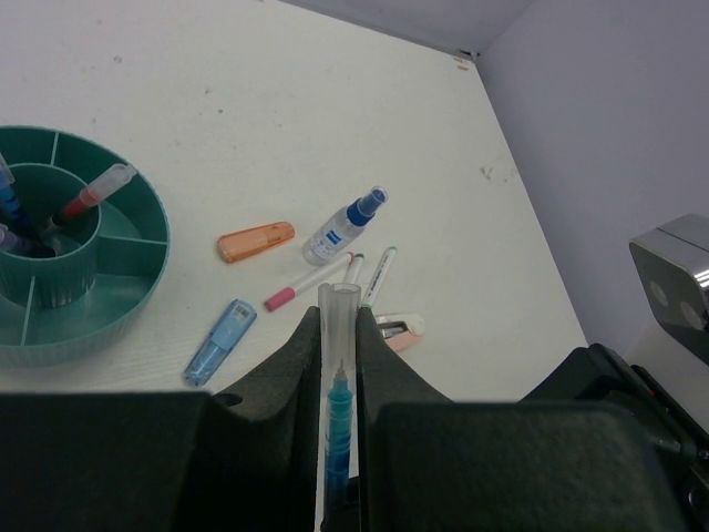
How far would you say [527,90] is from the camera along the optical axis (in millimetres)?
805

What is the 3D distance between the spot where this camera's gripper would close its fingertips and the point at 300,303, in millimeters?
303

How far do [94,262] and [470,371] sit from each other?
1.382ft

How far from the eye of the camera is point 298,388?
0.08 m

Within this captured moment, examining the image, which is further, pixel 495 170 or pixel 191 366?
pixel 495 170

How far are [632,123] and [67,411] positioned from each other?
2.653ft

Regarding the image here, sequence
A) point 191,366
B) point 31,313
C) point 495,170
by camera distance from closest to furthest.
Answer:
point 31,313 < point 191,366 < point 495,170

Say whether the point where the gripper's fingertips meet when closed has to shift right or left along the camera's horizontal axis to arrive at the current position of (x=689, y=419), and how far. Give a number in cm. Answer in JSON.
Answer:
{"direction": "right", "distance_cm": 11.3}

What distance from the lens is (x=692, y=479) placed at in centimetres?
12.3

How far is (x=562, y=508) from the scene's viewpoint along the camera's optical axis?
3.0 centimetres

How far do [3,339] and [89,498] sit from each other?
34.9cm

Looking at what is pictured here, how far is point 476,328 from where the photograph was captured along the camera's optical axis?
1.870 ft

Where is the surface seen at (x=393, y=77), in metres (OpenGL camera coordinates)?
(0.051, 0.303, -0.679)

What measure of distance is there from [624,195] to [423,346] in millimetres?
435

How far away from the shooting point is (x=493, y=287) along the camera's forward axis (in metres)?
0.62

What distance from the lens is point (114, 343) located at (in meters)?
0.34

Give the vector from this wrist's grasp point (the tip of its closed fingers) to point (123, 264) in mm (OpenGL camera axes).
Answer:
(-168, 28, -170)

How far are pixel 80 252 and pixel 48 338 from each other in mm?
98

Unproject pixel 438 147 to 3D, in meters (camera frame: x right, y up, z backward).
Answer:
(0.119, 0.189, -0.671)

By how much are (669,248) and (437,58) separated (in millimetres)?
737

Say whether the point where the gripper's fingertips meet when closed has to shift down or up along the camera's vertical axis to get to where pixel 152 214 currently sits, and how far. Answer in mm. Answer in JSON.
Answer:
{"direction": "up", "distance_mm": 65}

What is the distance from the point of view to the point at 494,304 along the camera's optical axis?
1.995ft

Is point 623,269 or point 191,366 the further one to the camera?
point 623,269

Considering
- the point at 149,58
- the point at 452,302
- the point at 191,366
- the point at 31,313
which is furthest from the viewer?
the point at 452,302

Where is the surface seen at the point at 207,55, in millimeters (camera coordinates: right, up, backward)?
(-179, 249, -500)

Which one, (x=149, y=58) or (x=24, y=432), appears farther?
(x=149, y=58)

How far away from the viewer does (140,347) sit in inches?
13.87
